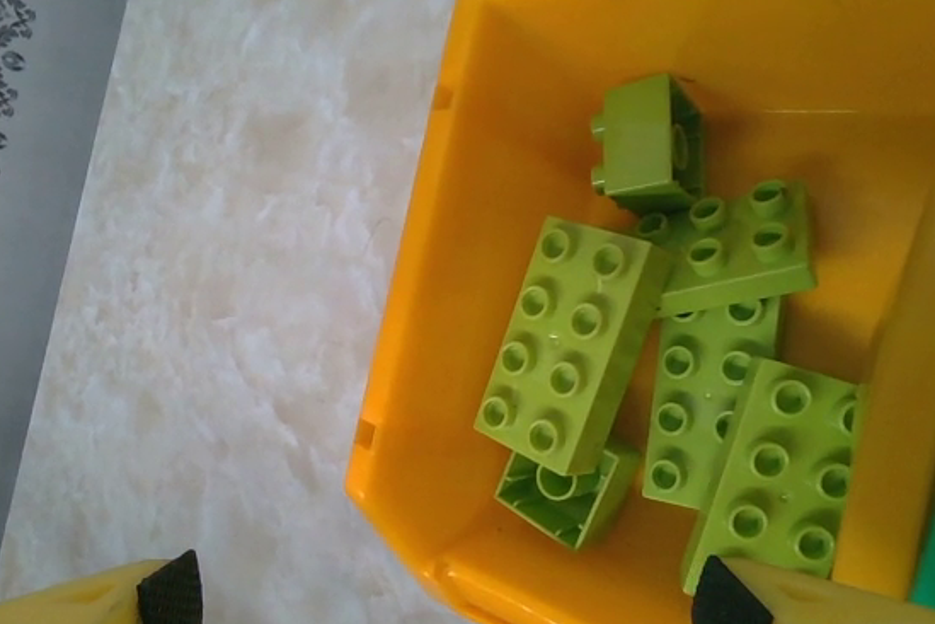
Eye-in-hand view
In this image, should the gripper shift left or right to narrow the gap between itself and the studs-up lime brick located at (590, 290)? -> right
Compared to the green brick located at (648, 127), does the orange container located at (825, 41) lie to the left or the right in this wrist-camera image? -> right
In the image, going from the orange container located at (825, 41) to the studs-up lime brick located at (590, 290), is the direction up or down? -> down
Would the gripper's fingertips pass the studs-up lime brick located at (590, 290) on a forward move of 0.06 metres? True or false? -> false
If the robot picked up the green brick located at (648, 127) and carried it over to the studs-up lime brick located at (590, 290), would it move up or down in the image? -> down
